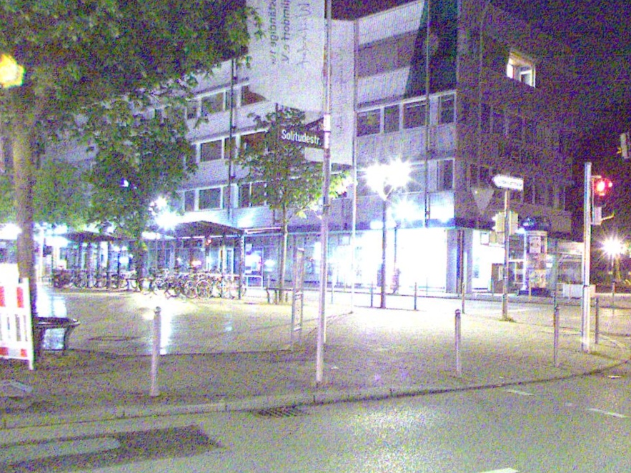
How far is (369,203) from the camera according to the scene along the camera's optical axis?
1650 inches

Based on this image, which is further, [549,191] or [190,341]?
[549,191]

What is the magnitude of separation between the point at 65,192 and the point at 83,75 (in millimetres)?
31573

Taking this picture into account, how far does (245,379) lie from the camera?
8433 mm

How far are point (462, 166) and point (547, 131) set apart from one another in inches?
406

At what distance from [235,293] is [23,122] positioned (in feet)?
53.4

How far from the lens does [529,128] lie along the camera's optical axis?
1726 inches

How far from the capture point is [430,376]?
897 cm

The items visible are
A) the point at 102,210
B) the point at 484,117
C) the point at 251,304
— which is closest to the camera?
the point at 251,304

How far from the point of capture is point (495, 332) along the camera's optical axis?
14.4 m

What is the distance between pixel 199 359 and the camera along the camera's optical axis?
9.80m

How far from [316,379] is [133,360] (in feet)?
8.72

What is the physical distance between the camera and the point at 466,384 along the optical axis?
8.65 meters

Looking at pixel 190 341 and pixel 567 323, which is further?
pixel 567 323

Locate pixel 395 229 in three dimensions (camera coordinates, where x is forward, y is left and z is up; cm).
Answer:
(4410, -508, 41)

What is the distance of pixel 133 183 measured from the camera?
1212 inches

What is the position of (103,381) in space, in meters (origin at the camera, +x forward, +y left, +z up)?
(8.01, 2.32, -1.55)

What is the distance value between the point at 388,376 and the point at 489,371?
1.63m

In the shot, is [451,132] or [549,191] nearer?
[451,132]

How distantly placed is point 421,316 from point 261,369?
31.3 ft

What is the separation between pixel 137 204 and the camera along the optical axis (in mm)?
30989

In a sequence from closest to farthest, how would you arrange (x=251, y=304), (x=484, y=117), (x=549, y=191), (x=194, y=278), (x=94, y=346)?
(x=94, y=346) < (x=251, y=304) < (x=194, y=278) < (x=484, y=117) < (x=549, y=191)

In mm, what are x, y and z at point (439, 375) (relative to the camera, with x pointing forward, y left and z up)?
(9132, -1645, -1765)
